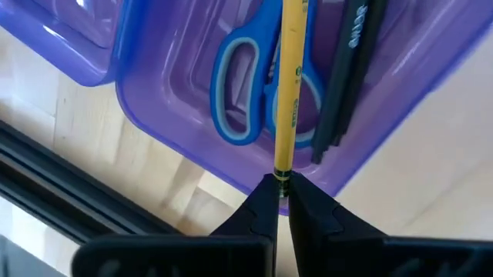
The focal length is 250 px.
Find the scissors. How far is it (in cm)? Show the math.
Position in the image: (257, 34)
Edges: (240, 145), (248, 22)
Span in pixels = √((248 - 240)² + (145 - 22)²) = 123 px
Actual span ≈ 7.8 cm
Distance from the camera = focal length × actual span / span in pixels = 250 × 7.8 / 123 = 15.9 cm
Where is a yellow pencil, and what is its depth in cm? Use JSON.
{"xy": [291, 77], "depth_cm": 8.2}
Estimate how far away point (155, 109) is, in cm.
19.2
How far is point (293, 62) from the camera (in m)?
0.08
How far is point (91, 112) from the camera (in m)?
0.21
